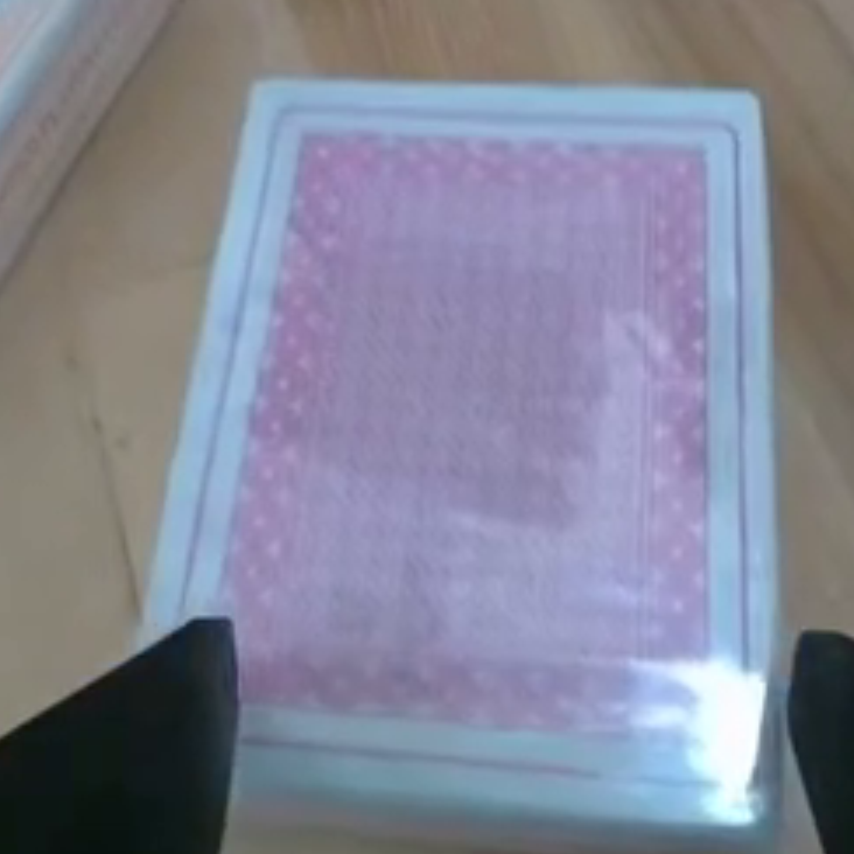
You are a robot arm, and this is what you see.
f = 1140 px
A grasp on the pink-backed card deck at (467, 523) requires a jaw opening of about 6.6 cm.
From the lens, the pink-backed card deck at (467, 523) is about 12.2 cm away.
